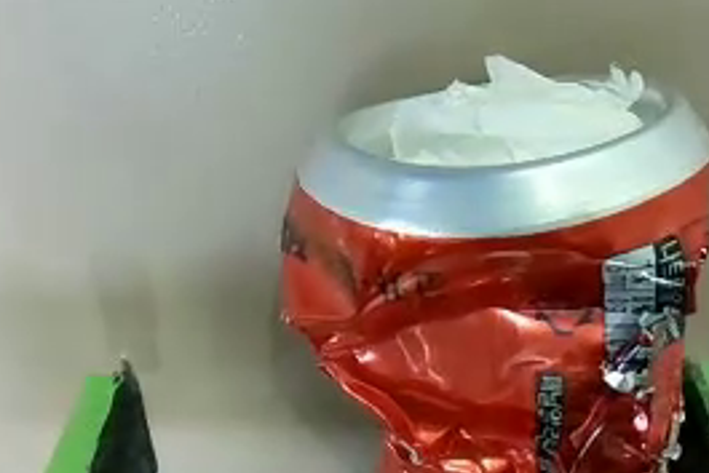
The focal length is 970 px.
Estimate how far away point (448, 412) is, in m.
0.113
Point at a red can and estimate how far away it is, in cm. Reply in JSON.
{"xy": [509, 388], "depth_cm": 11.1}
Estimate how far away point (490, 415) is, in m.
0.112
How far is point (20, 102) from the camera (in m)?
0.145
